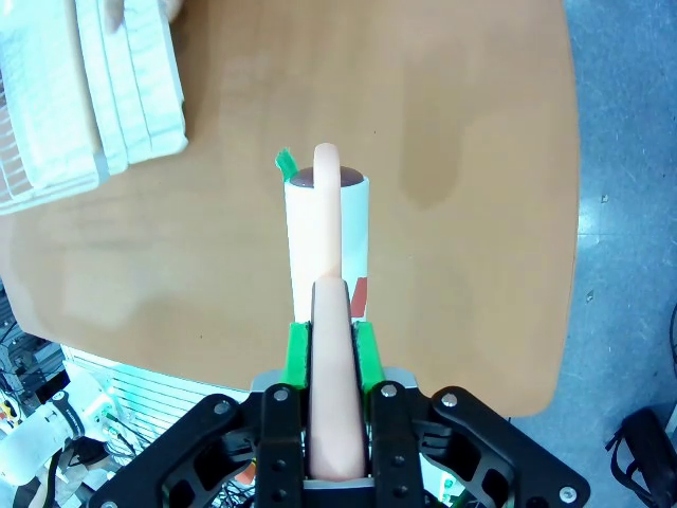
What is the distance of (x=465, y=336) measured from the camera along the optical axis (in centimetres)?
39.7

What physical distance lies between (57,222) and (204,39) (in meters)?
0.440

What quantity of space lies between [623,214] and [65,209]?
145.6cm

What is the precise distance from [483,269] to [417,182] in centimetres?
11.0

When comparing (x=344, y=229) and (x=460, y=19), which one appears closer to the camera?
(x=344, y=229)

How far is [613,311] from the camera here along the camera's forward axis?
1090mm

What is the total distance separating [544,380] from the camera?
0.385 meters

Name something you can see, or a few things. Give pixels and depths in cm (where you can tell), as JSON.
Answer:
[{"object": "rack", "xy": [85, 85]}, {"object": "table", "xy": [464, 128], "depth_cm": 32.9}, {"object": "lint roller", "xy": [329, 232], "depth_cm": 18.2}]

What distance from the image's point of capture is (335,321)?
15.1cm

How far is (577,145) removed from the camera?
0.981ft

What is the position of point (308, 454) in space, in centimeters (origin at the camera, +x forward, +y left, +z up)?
(9.9, 0.9, -5.5)

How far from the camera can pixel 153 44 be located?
30.9cm

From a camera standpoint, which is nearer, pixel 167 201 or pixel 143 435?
pixel 167 201

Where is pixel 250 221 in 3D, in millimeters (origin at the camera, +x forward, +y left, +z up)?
(430, 102, 45)

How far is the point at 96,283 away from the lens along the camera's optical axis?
1.848 ft

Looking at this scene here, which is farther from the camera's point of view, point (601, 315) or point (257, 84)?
point (601, 315)

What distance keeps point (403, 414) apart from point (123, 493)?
0.078 metres

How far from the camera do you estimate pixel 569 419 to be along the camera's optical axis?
1.278 m
